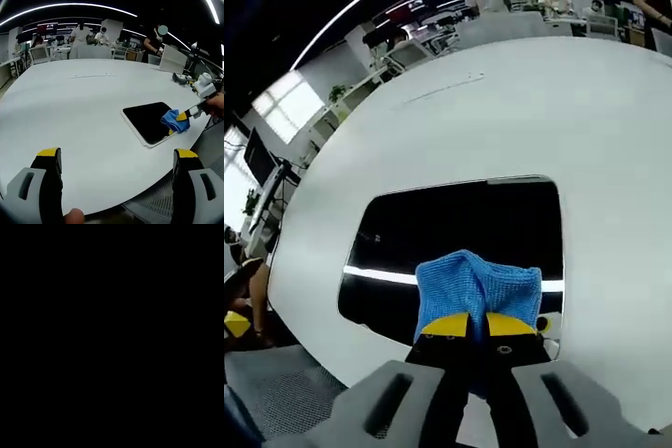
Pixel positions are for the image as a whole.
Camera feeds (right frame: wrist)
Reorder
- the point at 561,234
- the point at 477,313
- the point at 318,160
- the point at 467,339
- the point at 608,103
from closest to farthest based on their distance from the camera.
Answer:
the point at 467,339
the point at 477,313
the point at 561,234
the point at 608,103
the point at 318,160

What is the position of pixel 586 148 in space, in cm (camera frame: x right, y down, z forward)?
(14.5, -8.3, 15.9)

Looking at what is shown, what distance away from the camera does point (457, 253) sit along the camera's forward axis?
120 mm

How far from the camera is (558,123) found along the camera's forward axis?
19.2cm

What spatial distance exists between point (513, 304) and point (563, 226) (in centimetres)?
7.6

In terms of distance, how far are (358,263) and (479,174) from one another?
168 millimetres

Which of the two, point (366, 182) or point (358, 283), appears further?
point (366, 182)

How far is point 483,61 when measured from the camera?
1.456 feet

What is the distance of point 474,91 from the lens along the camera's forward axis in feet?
1.050

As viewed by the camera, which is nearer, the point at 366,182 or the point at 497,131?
the point at 497,131

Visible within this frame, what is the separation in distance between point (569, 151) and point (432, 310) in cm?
19.6

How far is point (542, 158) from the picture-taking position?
0.575 feet

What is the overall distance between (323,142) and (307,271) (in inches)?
203.16

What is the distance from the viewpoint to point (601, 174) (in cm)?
13.9

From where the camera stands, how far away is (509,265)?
0.445ft

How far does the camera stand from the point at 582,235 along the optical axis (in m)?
0.124

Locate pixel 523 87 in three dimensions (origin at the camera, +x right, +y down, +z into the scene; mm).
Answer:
(128, -242, 267)
